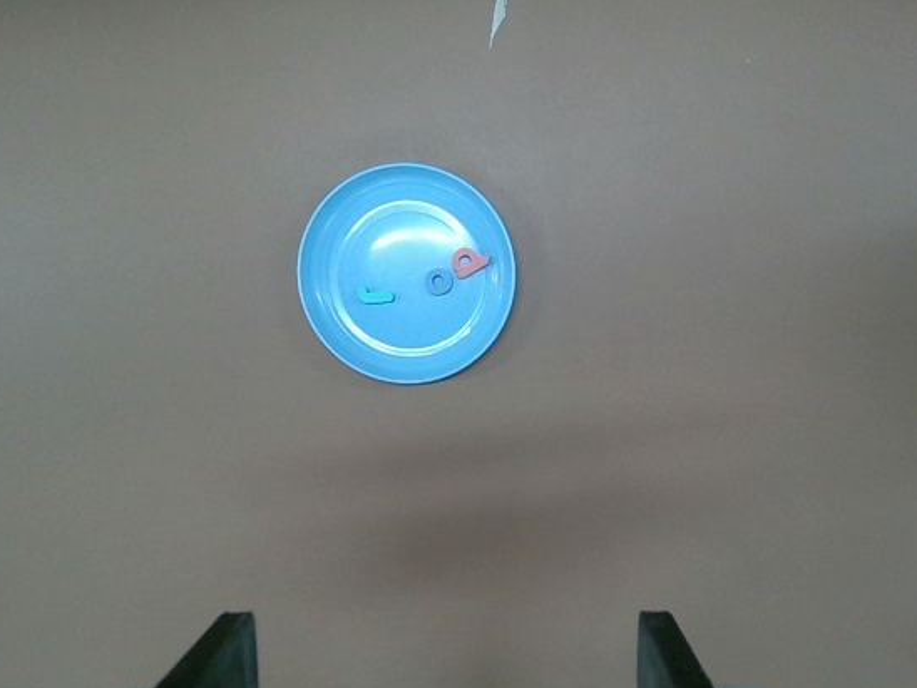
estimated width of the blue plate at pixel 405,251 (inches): 7.7
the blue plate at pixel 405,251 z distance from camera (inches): 23.6
